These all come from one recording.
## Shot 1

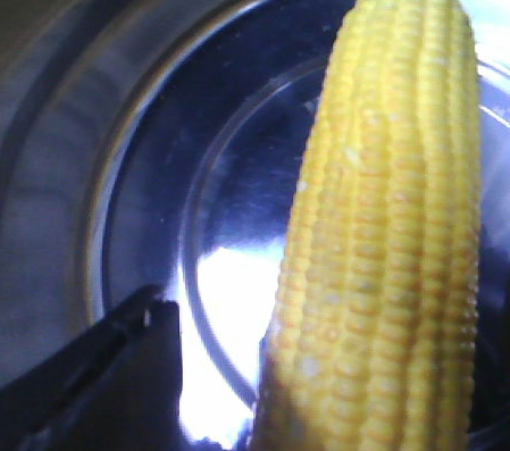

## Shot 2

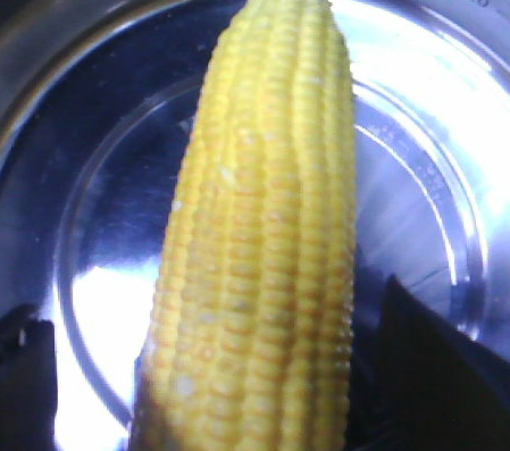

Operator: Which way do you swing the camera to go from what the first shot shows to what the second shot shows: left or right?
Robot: Right
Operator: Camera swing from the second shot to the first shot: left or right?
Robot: Left
